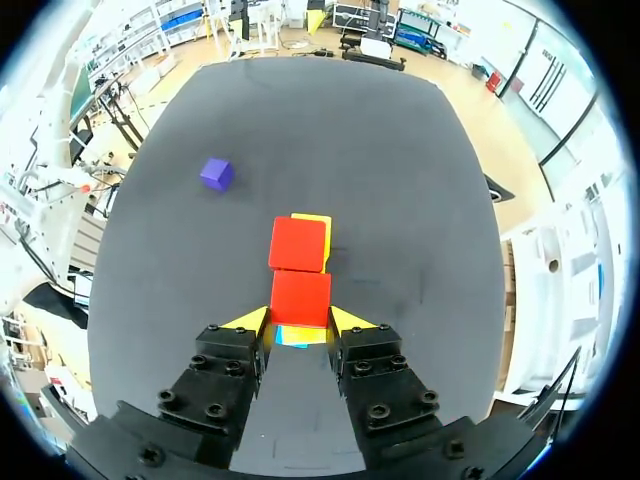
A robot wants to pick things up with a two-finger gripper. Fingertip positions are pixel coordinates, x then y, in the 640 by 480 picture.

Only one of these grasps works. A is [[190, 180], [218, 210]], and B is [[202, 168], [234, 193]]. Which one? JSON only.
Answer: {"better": "B", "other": "slips"}

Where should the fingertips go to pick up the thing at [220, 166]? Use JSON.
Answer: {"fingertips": [[209, 197], [230, 160]]}

